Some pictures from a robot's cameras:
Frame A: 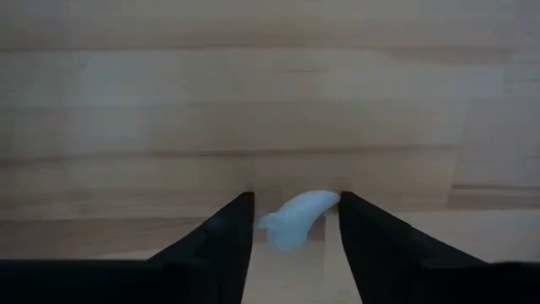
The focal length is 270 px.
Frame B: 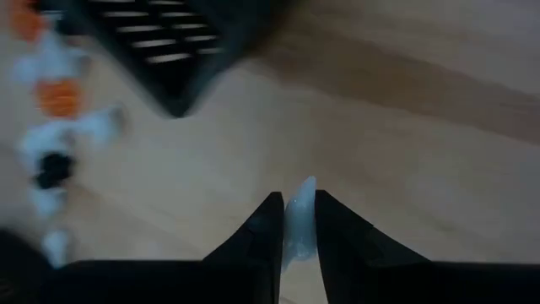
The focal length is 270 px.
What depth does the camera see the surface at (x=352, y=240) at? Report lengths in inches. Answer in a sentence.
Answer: Its depth is about 2.6 inches.
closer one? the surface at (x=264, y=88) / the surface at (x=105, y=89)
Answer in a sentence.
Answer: The surface at (x=264, y=88) is closer to the camera.
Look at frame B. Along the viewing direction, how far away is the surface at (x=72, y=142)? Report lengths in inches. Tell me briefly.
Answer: 7.0 inches.
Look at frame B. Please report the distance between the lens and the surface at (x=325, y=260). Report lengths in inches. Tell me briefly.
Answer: 3.4 inches from the camera.
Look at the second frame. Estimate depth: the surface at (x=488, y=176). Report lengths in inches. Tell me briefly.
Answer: Maybe 4.1 inches.
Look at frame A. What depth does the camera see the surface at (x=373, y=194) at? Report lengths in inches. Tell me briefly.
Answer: 4.4 inches or so.
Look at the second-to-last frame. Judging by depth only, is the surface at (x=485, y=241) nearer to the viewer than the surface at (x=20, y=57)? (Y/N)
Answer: N
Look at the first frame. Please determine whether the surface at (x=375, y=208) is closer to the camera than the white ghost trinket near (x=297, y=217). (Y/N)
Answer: Y
